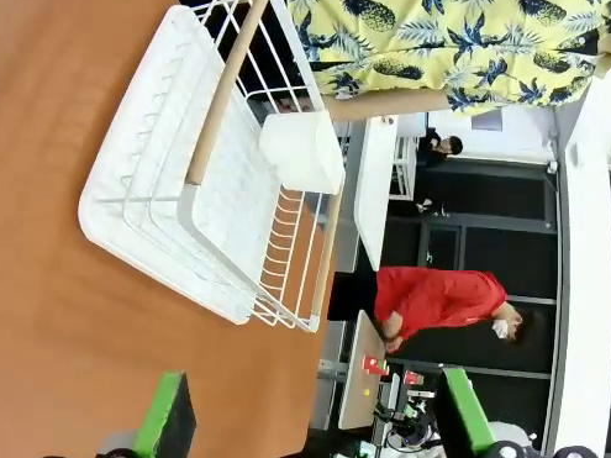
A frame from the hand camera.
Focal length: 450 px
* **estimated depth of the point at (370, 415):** 259 cm
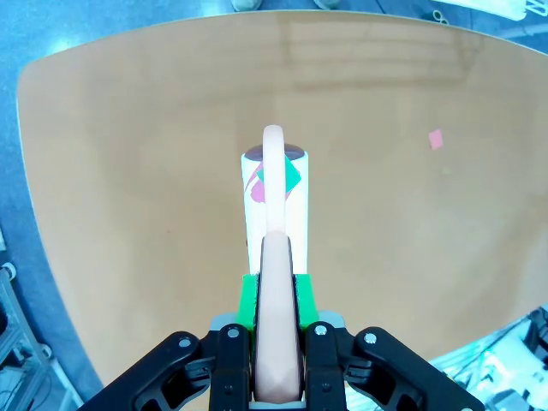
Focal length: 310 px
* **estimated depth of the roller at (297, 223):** 19 cm
